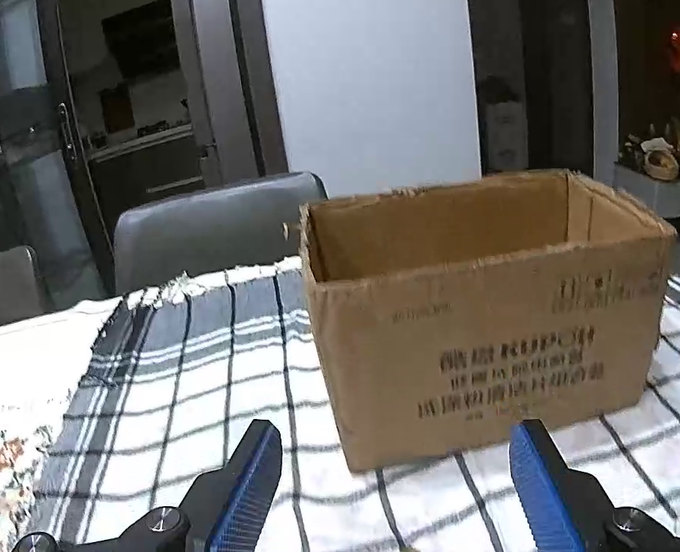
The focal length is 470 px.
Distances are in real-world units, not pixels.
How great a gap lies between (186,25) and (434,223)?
145.8cm

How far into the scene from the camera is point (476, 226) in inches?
15.12

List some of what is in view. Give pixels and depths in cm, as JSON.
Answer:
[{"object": "cardboard box", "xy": [489, 317], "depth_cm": 25.5}, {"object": "checked cloth", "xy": [218, 371], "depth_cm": 46.2}]

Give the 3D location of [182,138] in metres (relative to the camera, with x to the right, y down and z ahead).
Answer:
(-1.133, -0.984, 3.125)

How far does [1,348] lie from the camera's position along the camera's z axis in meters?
0.616

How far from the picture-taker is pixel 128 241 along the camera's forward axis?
72.6cm

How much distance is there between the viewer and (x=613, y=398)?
0.978 ft

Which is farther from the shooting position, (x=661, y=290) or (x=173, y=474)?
(x=173, y=474)

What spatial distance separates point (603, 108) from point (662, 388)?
2536mm

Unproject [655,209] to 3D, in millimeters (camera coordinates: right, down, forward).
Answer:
(1523, -354, 1914)

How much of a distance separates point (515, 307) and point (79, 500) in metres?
0.367

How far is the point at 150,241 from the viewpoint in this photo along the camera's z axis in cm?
72.6

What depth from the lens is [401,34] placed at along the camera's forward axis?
1246 mm

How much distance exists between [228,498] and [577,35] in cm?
306.9

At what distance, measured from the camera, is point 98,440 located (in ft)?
1.267

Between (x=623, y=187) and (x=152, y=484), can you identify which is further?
(x=623, y=187)

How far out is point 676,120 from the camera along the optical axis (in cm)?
204.4

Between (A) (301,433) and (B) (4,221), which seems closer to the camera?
(A) (301,433)
